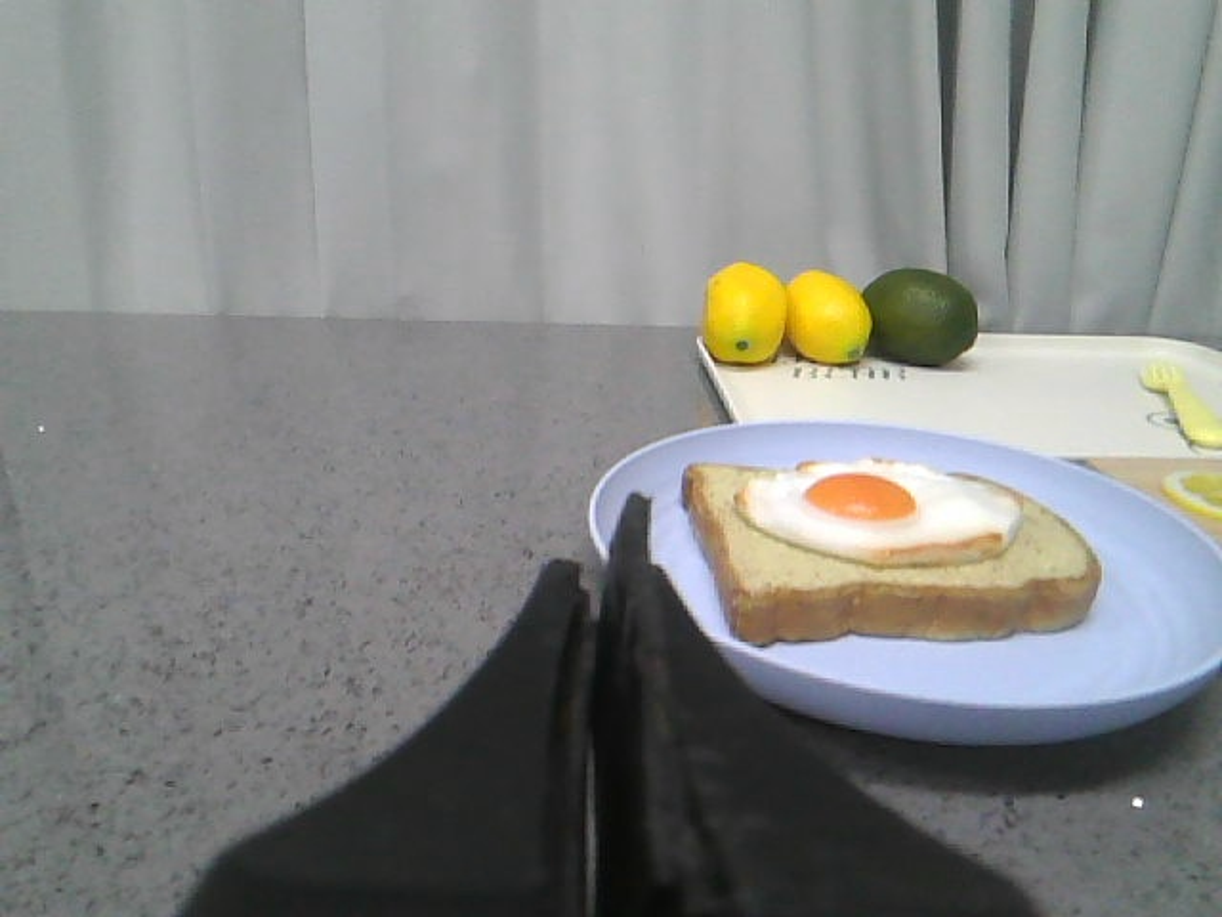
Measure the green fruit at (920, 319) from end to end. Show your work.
Physical span ≈ 6.8 cm
Endpoints: (920, 270), (920, 365)
Span in pixels = 365 - 270 = 95 px
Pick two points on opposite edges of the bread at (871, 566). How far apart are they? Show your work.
Physical span ≈ 13.5 cm
Endpoints: (702, 550), (1096, 589)
Span in pixels = sqrt((1096 - 702)^2 + (589 - 550)^2) = 396 px
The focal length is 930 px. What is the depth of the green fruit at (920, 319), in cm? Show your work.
Distance = focal length * physical span / span in pixels = 930 * 6.8 / 95 = 66.6 cm
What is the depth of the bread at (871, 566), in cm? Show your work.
Distance = focal length * physical span / span in pixels = 930 * 13.5 / 396 = 31.7 cm
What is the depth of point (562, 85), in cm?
72.9
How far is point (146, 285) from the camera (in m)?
0.773
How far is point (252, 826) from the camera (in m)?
0.239
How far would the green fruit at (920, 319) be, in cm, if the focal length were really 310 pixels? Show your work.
Distance = focal length * physical span / span in pixels = 310 * 6.8 / 95 = 22.2 cm
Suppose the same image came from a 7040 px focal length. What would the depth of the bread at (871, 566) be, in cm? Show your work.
Distance = focal length * physical span / span in pixels = 7040 * 13.5 / 396 = 240.0 cm
